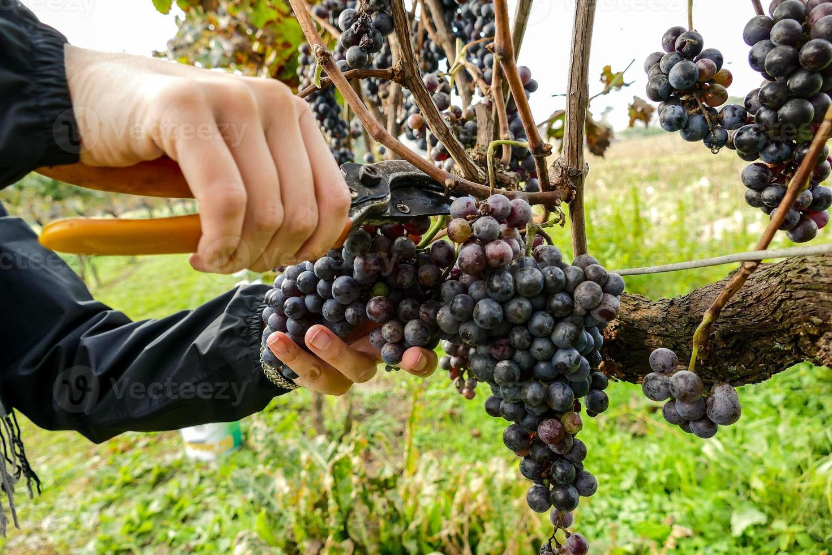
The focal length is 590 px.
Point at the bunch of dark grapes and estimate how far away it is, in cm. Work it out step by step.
Position in the image: (357, 292)
Edge pixels: (263, 319), (451, 262)
Size in pixels = √((451 - 263)² + (319 - 262)²) = 196 px
True size ≈ 11.5 cm
Depth = focal length · true size / size in pixels = 590 · 11.5 / 196 = 34.6 cm
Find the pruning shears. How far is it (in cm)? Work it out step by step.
Position in the image: (184, 234)
Edge pixels: (44, 227), (444, 191)
Size in pixels = √((444 - 44)² + (227 - 191)²) = 402 px
True size ≈ 19.1 cm
Depth = focal length · true size / size in pixels = 590 · 19.1 / 402 = 28.0 cm
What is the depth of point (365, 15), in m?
0.387
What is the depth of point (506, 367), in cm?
30.7
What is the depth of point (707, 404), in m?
0.301
